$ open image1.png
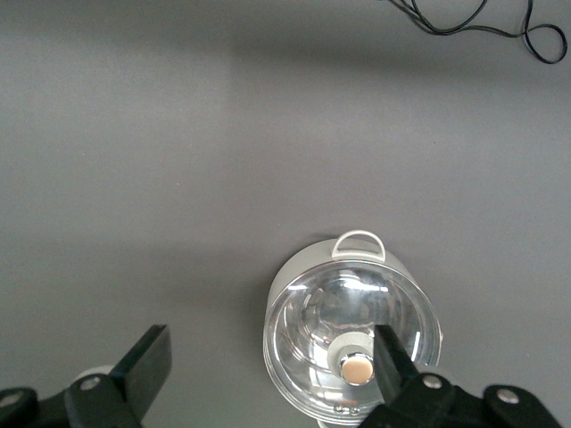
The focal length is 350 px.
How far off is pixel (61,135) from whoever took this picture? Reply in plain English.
The camera is separated from pixel (61,135) by 0.562 meters.
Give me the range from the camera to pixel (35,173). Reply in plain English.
Pixel (35,173) appears at a camera distance of 0.573 meters.
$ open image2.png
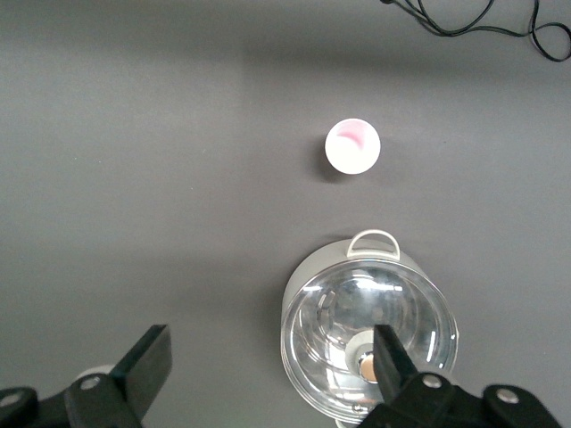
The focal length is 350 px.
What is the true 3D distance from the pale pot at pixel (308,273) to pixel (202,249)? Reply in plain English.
Going straight from the pale pot at pixel (308,273) to pixel (202,249) covers 0.204 meters.
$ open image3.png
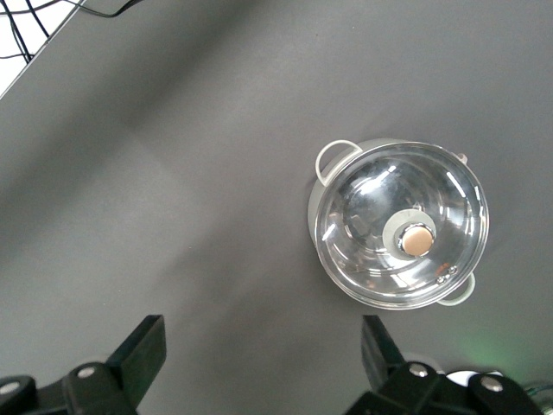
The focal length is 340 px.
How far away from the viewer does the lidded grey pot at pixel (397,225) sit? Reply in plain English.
The lidded grey pot at pixel (397,225) sits 0.420 meters from the camera.
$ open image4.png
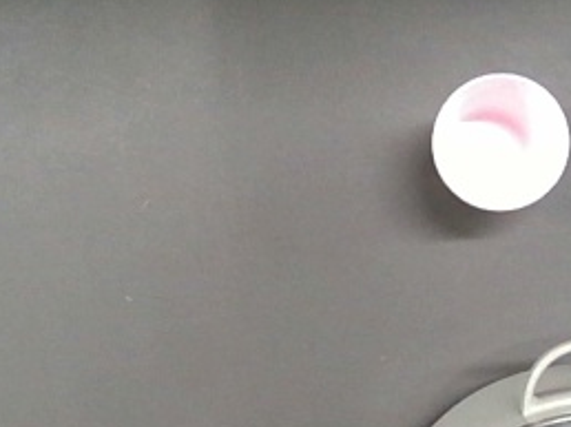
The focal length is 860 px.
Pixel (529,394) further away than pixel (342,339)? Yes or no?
no
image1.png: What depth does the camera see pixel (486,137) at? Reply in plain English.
In camera coordinates, pixel (486,137) has a depth of 0.548 meters.
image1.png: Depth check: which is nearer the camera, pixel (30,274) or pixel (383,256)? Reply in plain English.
Looking at pixel (30,274) and pixel (383,256), what sits nearer the lens is pixel (383,256).
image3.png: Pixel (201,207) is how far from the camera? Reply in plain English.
The depth of pixel (201,207) is 0.594 meters.
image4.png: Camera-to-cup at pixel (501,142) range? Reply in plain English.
The cup at pixel (501,142) has a depth from the camera of 0.550 meters.
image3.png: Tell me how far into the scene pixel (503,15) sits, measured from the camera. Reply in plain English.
The range from the camera to pixel (503,15) is 0.529 meters.
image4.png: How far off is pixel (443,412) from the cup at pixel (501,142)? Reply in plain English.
In the real scene, the cup at pixel (501,142) and pixel (443,412) are separated by 0.184 meters, point to point.
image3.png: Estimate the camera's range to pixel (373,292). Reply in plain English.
The camera sees pixel (373,292) at a depth of 0.485 meters.
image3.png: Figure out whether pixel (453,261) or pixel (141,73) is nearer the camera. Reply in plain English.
In the depth comparison of pixel (141,73) and pixel (453,261), the closer one is pixel (453,261).
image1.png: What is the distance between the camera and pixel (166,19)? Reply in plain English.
The camera sees pixel (166,19) at a depth of 0.533 meters.
